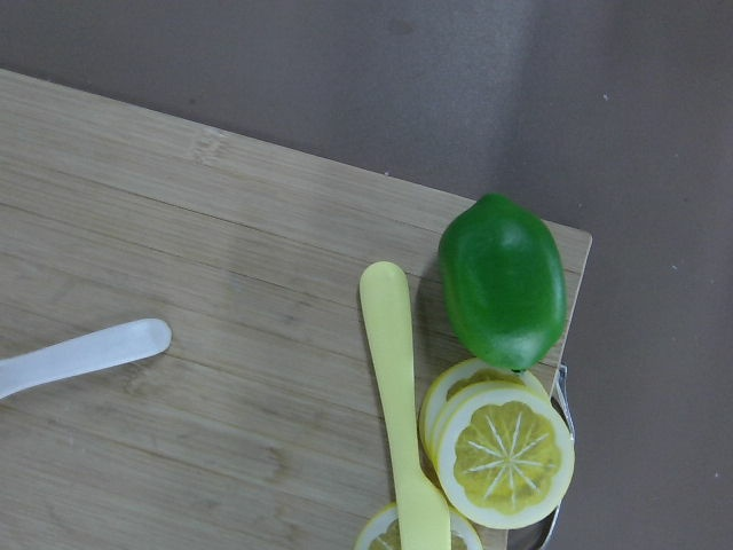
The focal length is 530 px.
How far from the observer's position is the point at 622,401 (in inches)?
10.21

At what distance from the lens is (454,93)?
0.27 meters

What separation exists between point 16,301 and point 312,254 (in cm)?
14.3

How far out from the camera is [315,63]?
27.5cm

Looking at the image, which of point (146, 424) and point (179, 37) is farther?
point (179, 37)

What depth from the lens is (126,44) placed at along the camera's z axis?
277 mm

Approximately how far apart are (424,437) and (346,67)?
0.19 meters

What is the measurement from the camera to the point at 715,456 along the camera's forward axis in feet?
0.84

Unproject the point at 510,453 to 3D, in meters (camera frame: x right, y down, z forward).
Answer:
(0.061, 0.077, 0.227)

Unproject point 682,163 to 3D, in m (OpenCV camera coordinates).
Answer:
(0.159, -0.056, 0.268)

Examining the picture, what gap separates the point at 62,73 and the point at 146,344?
0.15m

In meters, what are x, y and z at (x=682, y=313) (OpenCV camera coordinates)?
(0.156, 0.020, 0.262)

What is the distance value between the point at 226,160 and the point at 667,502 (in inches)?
10.62

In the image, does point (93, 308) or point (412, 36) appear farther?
point (412, 36)

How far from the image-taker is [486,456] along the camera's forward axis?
0.744ft

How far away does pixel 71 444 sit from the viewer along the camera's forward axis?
247mm

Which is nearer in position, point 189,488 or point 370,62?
point 189,488

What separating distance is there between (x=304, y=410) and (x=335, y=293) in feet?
0.18

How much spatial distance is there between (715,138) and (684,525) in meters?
0.19

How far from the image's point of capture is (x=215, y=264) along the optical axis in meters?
0.25

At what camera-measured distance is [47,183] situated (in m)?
0.26
